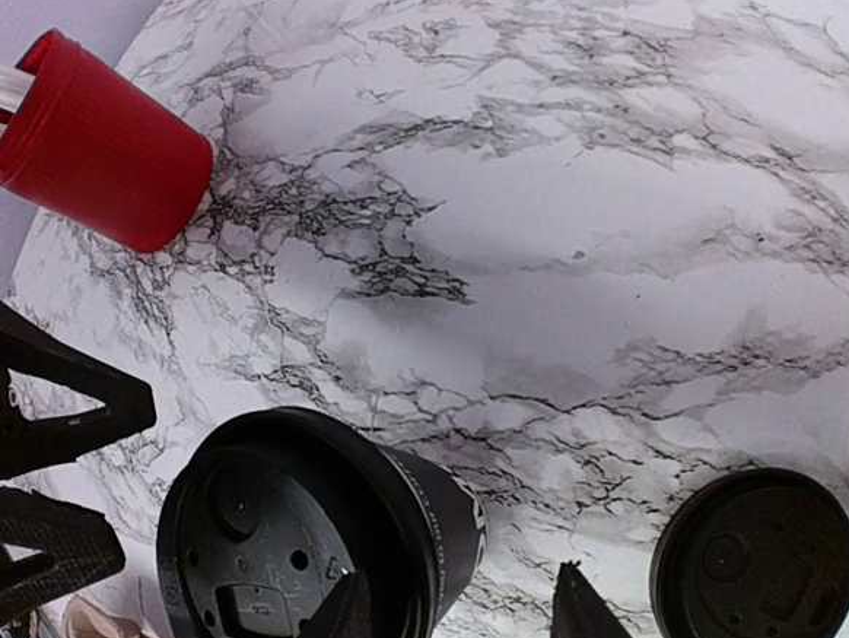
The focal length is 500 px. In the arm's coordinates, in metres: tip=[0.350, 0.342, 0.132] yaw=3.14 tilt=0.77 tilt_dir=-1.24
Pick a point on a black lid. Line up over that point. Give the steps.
Black lid: at (756, 562)
Spot straight below the gripper: (543, 529)
Offset right in the image ≈ 0.085 m
Offset up in the image ≈ -0.016 m
Image right, in the arm's axes = (cos(yaw), sin(yaw)) = (cos(3.14), sin(3.14)) = (-1.000, 0.002)
Image up, in the arm's axes = (-sin(yaw), cos(yaw)) = (-0.002, -1.000)
Move = offset right × image right + offset up × image up = 0.085 × (-1.000, 0.002) + (-0.016) × (-0.002, -1.000) = (-0.085, 0.016) m
New position = tip + move = (0.350, 0.342) + (-0.085, 0.016) = (0.265, 0.358) m
Distance to move = √((-0.085)² + 0.016²) = 0.086 m
Lined up before moving (within 0.02 m)? 0.086 ≥ 0.02, so no
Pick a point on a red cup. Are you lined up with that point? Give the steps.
Red cup: at (92, 151)
Spot straight below the gripper: (543, 529)
Offset right in the image ≈ -0.236 m
Offset up in the image ≈ 0.202 m
Image right, in the arm's axes = (cos(yaw), sin(yaw)) = (cos(3.14), sin(3.14)) = (-1.000, 0.002)
Image up, in the arm's axes = (-sin(yaw), cos(yaw)) = (-0.002, -1.000)
Move = offset right × image right + offset up × image up = -0.236 × (-1.000, 0.002) + 0.202 × (-0.002, -1.000) = (0.236, -0.202) m
New position = tip + move = (0.350, 0.342) + (0.236, -0.202) = (0.586, 0.140) m
Distance to move = √(0.236² + (-0.202)²) = 0.311 m
Lined up (within 0.02 m)? 0.311 ≥ 0.02, so no
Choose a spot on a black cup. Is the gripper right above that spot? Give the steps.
Black cup: at (286, 504)
Spot straight below the gripper: (543, 529)
Offset right in the image ≈ -0.039 m
Offset up in the image ≈ 0.018 m
Image right, in the arm's axes = (cos(yaw), sin(yaw)) = (cos(3.14), sin(3.14)) = (-1.000, 0.002)
Image up, in the arm's axes = (-sin(yaw), cos(yaw)) = (-0.002, -1.000)
Move = offset right × image right + offset up × image up = -0.039 × (-1.000, 0.002) + 0.018 × (-0.002, -1.000) = (0.039, -0.018) m
New position = tip + move = (0.350, 0.342) + (0.039, -0.018) = (0.389, 0.324) m
Distance to move = √(0.039² + (-0.018)²) = 0.043 m
Lined up (within 0.02 m)? 0.043 ≥ 0.02, so no
